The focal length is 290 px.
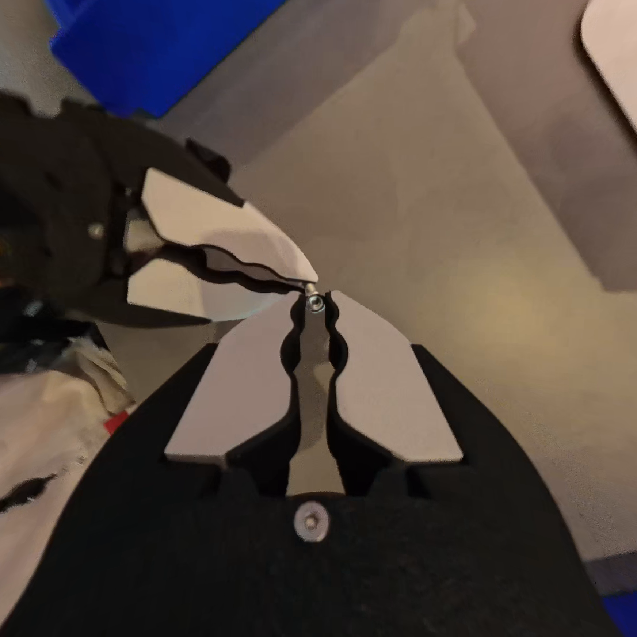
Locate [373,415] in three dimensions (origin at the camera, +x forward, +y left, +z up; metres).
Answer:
(0.072, -0.013, -0.024)

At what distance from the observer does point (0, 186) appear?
4.45 inches

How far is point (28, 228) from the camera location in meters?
0.12

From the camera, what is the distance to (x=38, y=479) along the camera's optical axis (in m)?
0.36

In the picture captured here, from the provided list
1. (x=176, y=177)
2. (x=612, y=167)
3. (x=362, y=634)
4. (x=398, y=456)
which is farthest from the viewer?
(x=612, y=167)

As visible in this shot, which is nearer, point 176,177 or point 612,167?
point 176,177

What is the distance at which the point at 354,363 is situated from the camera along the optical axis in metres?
0.09

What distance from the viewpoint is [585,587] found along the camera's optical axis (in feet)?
0.15

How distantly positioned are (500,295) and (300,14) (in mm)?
287

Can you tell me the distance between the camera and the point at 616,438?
0.22m

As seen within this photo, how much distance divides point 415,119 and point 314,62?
0.10m

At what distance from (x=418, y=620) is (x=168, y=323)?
151 mm

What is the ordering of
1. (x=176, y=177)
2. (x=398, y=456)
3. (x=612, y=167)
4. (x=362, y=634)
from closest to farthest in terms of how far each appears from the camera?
(x=362, y=634)
(x=398, y=456)
(x=176, y=177)
(x=612, y=167)

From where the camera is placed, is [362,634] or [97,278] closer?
[362,634]

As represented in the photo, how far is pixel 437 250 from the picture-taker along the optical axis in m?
0.24

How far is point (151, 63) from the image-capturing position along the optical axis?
0.756 feet

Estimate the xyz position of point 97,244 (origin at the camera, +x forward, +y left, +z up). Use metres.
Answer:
(0.128, 0.097, 0.032)

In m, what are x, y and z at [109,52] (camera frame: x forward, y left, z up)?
(0.206, 0.148, 0.188)

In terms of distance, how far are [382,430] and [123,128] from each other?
0.473 feet

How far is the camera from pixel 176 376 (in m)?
0.08

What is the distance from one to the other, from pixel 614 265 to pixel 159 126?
15.91 inches

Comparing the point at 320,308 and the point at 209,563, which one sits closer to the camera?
the point at 209,563

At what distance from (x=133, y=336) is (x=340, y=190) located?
25.9 cm
